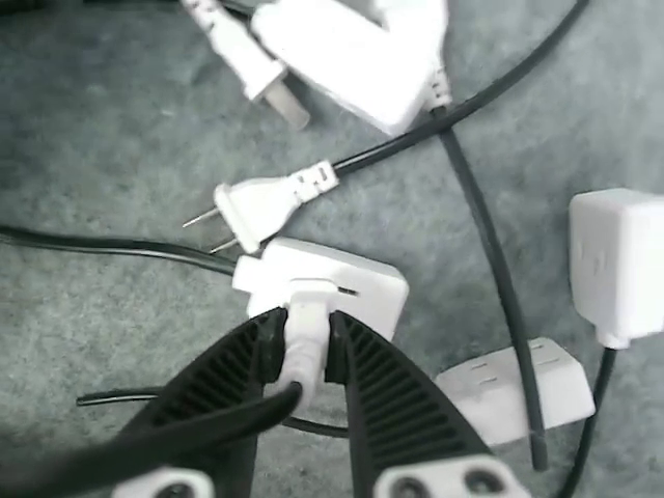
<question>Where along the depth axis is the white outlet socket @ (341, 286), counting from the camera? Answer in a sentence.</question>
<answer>The white outlet socket @ (341, 286) lies at roughly 15.9 centimetres from the camera.</answer>
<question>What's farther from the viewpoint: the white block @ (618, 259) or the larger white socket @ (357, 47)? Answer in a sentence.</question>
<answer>Seen from the camera, of the white block @ (618, 259) and the larger white socket @ (357, 47) the further one is the white block.</answer>
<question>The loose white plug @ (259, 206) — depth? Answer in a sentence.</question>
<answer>From where the picture was taken, the loose white plug @ (259, 206) is about 15.8 centimetres away.</answer>
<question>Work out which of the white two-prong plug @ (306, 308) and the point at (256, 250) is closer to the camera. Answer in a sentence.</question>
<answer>Between the point at (256, 250) and the white two-prong plug @ (306, 308), the nearer to the camera turns out to be the white two-prong plug @ (306, 308).</answer>
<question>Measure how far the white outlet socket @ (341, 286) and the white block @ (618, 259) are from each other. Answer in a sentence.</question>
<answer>As the crow flies, the white outlet socket @ (341, 286) to the white block @ (618, 259) is 9.1 centimetres.</answer>
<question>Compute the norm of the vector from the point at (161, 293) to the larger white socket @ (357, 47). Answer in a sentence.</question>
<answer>A straight line from the point at (161, 293) to the larger white socket @ (357, 47) would be 10.9 centimetres long.</answer>
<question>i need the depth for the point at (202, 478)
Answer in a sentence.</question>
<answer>The point at (202, 478) is at a depth of 7.2 centimetres.</answer>
